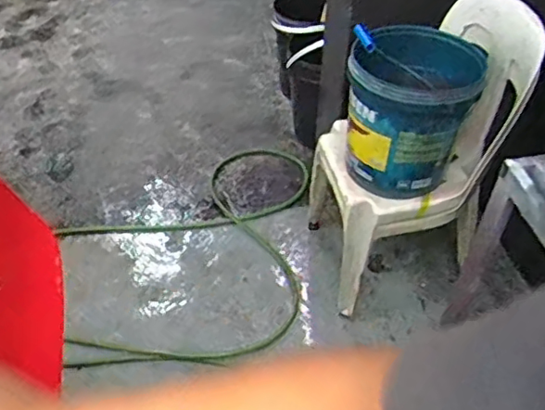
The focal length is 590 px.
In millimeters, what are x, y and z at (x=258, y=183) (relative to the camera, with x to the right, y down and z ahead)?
(-52, -79, 2145)

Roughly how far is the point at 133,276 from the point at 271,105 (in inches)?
40.14

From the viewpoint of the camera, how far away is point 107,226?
2068 millimetres

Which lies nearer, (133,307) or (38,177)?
(133,307)

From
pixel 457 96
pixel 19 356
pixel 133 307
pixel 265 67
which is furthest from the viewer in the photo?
pixel 265 67

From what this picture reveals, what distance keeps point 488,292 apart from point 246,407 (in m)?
1.699

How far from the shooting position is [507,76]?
4.631 feet

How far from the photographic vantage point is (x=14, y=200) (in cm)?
69.5

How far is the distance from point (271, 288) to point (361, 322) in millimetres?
295

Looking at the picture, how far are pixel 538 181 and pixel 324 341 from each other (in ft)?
2.774

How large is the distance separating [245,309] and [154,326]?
11.02 inches

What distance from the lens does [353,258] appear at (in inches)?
64.99

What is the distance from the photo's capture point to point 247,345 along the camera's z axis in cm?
169.2

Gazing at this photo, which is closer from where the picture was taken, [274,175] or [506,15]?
[506,15]

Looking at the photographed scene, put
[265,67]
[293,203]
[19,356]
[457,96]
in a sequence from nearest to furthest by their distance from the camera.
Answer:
[19,356] → [457,96] → [293,203] → [265,67]

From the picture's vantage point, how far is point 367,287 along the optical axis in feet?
6.109

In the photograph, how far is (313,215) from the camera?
2038 millimetres

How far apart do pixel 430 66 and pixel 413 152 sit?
0.818 ft

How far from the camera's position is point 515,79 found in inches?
55.80

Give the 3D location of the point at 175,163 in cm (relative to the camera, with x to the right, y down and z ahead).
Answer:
(-37.5, -15.9, 228.5)

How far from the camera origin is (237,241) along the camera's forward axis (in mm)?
1970

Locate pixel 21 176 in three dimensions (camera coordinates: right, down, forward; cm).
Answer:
(-95.5, -10.7, 224.2)

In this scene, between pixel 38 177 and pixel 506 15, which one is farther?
pixel 38 177
